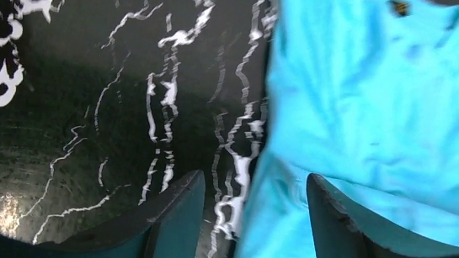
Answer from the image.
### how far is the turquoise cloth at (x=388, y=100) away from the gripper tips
18.0 cm

